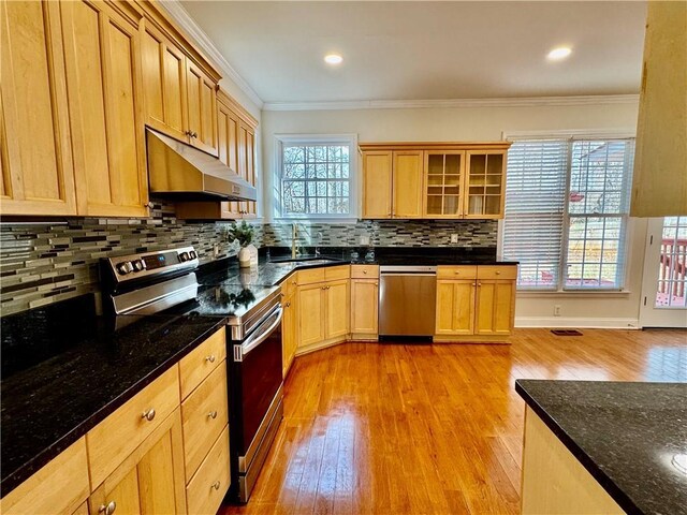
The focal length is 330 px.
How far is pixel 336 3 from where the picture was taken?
2.19m

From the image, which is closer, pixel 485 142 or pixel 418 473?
pixel 418 473

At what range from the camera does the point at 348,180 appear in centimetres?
416

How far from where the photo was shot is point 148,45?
148cm

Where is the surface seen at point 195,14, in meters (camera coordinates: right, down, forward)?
(-1.03, -1.69, 2.30)

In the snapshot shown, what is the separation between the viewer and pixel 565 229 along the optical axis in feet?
13.4

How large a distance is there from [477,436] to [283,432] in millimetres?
1228

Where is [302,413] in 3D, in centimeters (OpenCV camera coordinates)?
(-29, 111, 233)

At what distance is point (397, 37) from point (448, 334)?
2.91m

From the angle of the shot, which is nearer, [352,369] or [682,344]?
[352,369]

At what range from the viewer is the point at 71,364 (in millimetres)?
1013

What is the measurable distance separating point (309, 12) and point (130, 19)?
134cm

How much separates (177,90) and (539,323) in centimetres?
451

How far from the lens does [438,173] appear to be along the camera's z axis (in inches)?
151

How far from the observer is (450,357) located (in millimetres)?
3305

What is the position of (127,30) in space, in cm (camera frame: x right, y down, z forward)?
(-88, -92, 133)

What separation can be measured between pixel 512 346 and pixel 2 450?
3956 millimetres

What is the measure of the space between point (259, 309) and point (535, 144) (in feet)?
12.9

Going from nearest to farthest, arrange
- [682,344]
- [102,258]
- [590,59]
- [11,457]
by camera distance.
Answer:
[11,457]
[102,258]
[590,59]
[682,344]

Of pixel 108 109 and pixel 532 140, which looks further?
pixel 532 140

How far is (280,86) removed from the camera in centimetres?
356

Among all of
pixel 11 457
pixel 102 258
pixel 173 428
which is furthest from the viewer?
pixel 102 258

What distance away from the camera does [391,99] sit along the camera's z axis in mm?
3934
